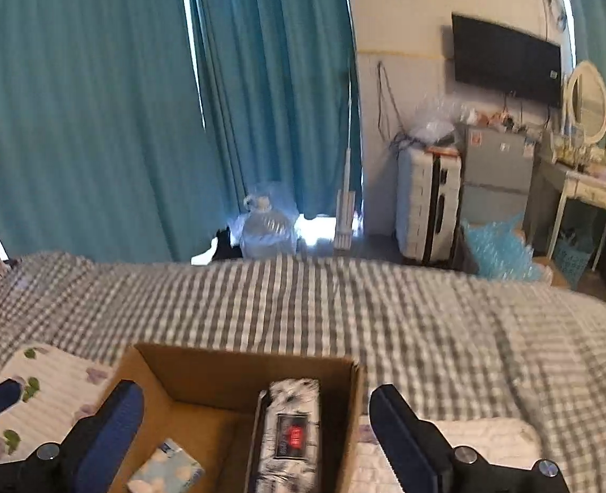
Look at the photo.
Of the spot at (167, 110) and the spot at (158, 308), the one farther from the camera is the spot at (167, 110).
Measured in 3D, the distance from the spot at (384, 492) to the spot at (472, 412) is 0.136 metres.
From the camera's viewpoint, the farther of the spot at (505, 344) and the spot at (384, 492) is the spot at (505, 344).
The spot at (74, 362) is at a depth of 0.356 metres.
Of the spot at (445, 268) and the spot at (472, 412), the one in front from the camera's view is the spot at (472, 412).
